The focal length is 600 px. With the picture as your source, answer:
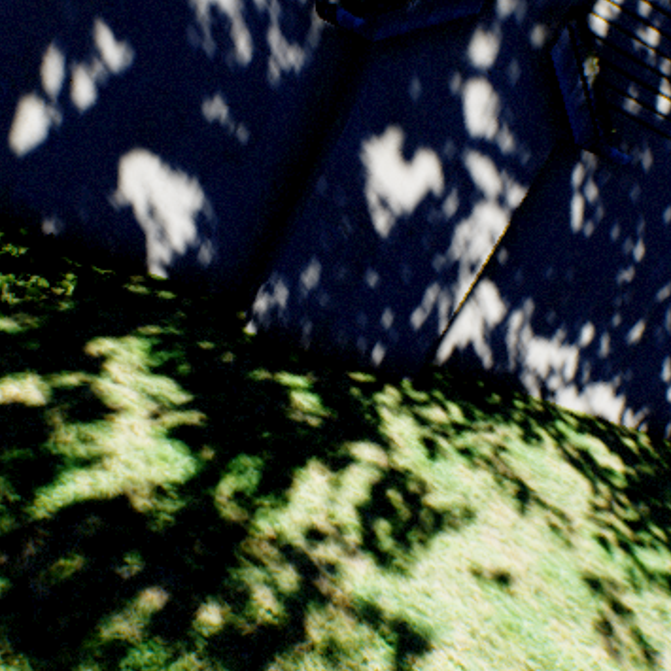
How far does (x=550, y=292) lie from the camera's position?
7.43 m

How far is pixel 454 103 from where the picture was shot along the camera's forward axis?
5.31 m

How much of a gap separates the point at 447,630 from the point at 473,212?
142 inches

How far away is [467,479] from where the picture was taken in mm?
5768

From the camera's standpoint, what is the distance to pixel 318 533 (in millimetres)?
4292

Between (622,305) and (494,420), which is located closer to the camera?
(494,420)

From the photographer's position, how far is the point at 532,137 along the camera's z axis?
5.65 meters

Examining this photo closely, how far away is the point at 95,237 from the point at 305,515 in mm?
3465

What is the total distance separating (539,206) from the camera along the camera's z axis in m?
6.77

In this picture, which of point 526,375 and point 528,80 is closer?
point 528,80

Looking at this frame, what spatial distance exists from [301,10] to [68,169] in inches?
104

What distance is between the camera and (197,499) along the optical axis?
13.2 feet

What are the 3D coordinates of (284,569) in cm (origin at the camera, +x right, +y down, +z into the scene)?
(-32, 139, 390)

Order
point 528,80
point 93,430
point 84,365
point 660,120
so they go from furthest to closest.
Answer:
1. point 660,120
2. point 528,80
3. point 84,365
4. point 93,430

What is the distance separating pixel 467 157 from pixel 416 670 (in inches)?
162

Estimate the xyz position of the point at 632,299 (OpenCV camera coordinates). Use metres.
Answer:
(3.70, -0.50, 7.75)

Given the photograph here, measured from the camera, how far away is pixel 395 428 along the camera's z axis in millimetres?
5925

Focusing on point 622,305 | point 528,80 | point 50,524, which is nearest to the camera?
point 50,524

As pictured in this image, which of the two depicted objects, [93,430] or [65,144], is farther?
[65,144]

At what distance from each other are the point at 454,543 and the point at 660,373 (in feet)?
16.9

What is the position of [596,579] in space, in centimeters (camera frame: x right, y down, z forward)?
(213, 195, 541)

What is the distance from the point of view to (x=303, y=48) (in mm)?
5331

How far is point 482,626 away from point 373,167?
145 inches
